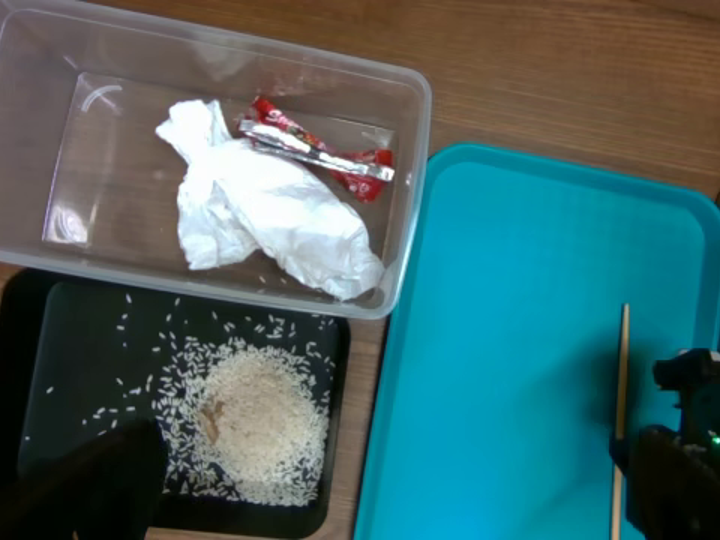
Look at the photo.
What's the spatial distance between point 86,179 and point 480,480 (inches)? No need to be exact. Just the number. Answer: 17
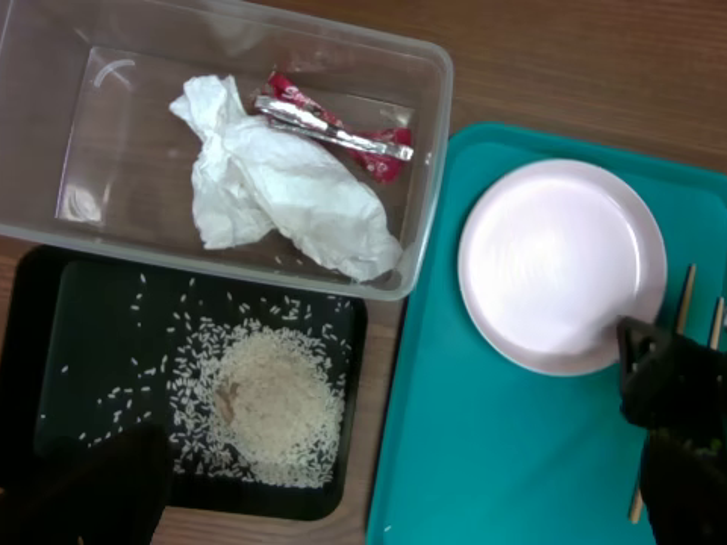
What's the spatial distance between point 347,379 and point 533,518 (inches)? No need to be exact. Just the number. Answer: 8
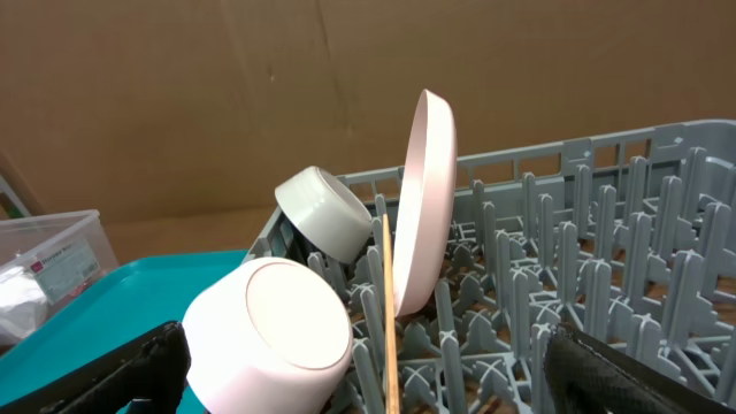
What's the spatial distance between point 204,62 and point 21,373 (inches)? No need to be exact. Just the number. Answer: 19
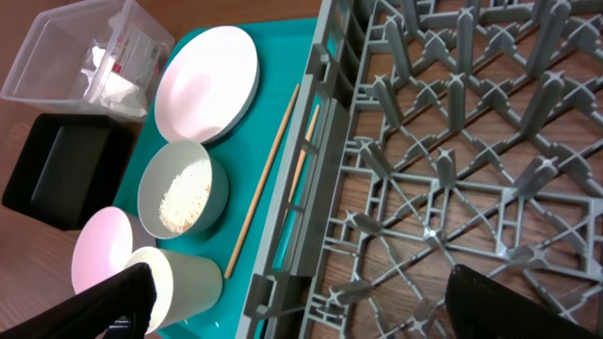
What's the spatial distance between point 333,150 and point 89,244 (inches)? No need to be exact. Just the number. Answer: 14
